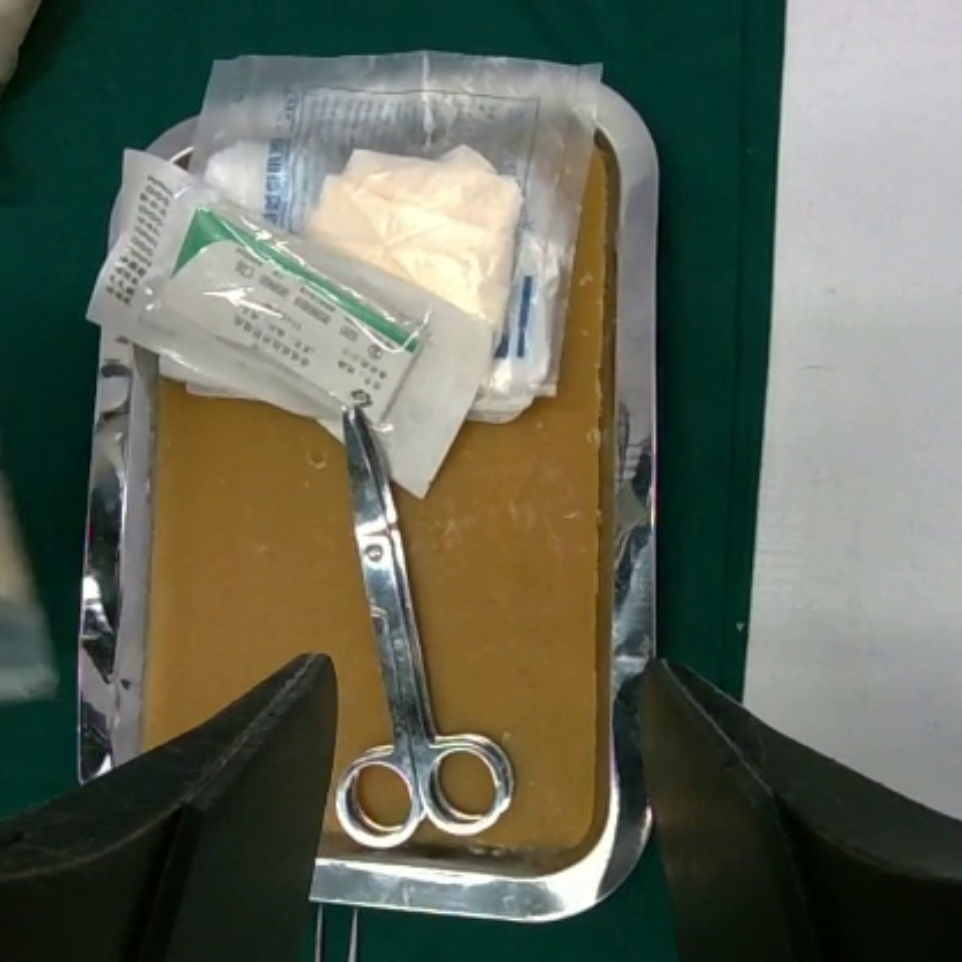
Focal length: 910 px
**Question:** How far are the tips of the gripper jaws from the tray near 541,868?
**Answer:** 14.0 cm.

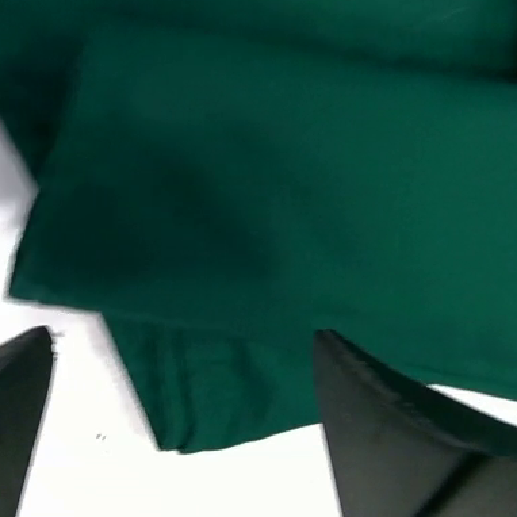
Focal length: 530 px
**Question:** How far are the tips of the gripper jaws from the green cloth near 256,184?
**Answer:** 5.5 cm.

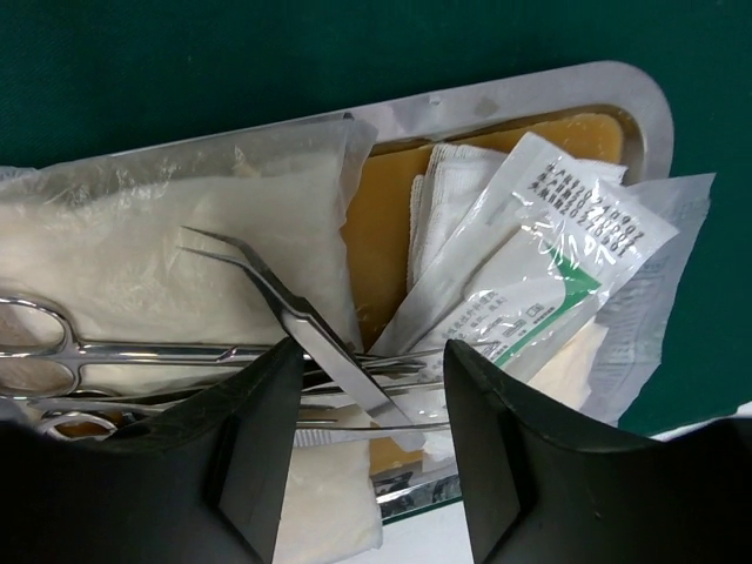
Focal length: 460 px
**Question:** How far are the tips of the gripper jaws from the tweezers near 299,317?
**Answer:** 2.7 cm.

